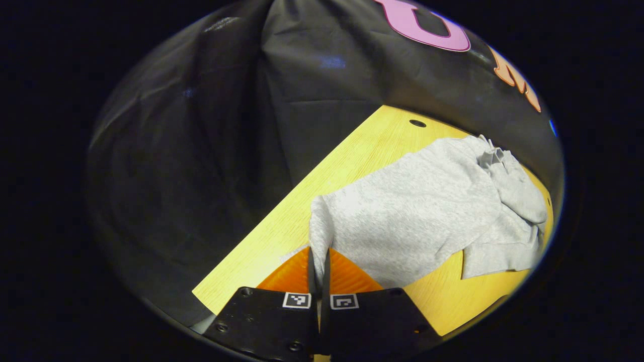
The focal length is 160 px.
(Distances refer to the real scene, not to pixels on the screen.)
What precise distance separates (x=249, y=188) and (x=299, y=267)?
19.91 inches

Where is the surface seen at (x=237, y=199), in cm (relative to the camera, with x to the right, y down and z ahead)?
(-28.3, 6.4, 48.8)

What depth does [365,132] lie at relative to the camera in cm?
33.5

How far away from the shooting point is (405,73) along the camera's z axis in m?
0.35

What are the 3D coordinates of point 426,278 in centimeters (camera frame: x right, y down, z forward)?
(10.4, 10.7, 10.6)

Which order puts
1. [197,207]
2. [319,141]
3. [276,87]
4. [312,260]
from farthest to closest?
[319,141]
[276,87]
[197,207]
[312,260]

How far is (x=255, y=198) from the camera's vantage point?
58.5 cm

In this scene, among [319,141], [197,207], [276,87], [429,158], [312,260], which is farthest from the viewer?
[319,141]

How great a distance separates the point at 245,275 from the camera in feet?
0.40

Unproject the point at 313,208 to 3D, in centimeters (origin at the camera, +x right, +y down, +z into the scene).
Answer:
(-0.9, 3.1, 16.9)

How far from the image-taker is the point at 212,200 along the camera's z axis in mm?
383

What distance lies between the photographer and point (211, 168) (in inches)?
13.88

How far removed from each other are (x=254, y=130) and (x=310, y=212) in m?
0.44

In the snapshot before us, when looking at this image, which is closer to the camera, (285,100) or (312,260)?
(312,260)

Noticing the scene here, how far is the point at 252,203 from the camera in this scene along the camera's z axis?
1.862 ft

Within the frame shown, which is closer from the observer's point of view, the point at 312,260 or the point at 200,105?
the point at 312,260

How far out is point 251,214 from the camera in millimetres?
575

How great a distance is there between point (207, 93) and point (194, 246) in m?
0.48

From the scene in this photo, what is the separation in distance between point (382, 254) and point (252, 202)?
1.776 feet

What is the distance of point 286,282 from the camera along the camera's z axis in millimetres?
81

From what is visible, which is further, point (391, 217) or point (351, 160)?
point (351, 160)

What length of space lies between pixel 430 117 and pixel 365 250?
583 millimetres

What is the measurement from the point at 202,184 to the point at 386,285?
445 mm
